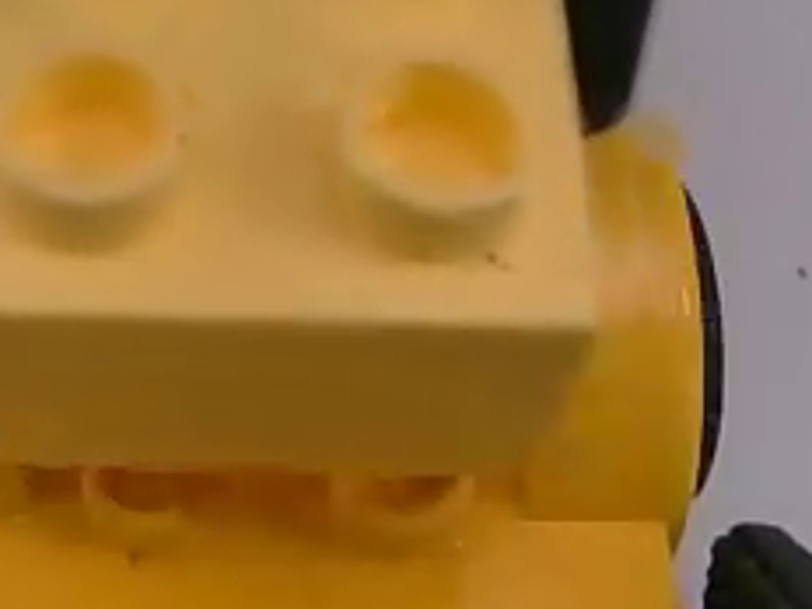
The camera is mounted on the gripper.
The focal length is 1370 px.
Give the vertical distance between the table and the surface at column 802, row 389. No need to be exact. 0 cm
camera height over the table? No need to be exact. 11 cm
